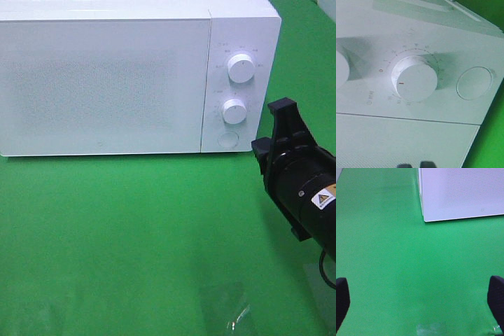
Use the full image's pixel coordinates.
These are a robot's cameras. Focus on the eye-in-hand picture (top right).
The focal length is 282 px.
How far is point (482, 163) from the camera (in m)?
0.312
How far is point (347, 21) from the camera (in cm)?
20.7
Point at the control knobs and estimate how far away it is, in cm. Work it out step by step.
Position in the image: (414, 78)
Edge pixels: (399, 61), (427, 97)
Apparent size = sqrt((427 - 399)^2 + (97 - 61)^2) = 46 px
Real size ≈ 3.8 cm
Depth = focal length * real size / apparent size = 282 * 3.8 / 46 = 23.3 cm
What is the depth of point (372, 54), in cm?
22.3
